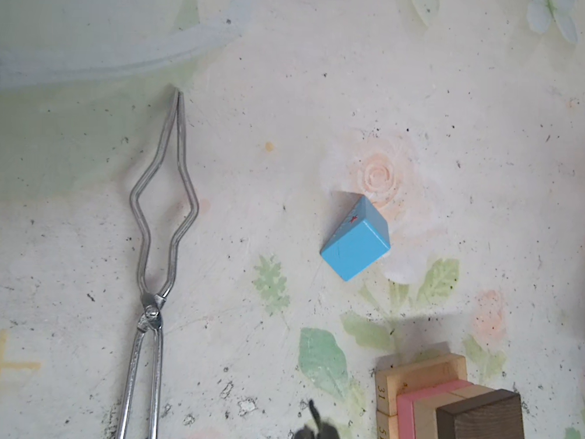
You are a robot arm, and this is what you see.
Q: Looking at this photo, would you say the point at (299, 322) is nearer to the camera than the point at (396, 151)? (yes/no)
A: yes
Q: From where this photo was taken, how far away is the point at (433, 361)? I need it in cm.
A: 28.5
Q: Could you estimate how far the point at (91, 104) is from the camera? I need it in cm.
A: 22.1
Q: In this image, which is closer: the point at (246, 428) or the point at (405, 191)?
A: point at (246, 428)
Q: So how far away from us is the point at (209, 88) in this picture? I need it in cm.
A: 24.9
Q: Estimate, in the real 3D scene, the distance from the point at (246, 428) to the point at (299, 322). I need it in cm.
A: 6.6
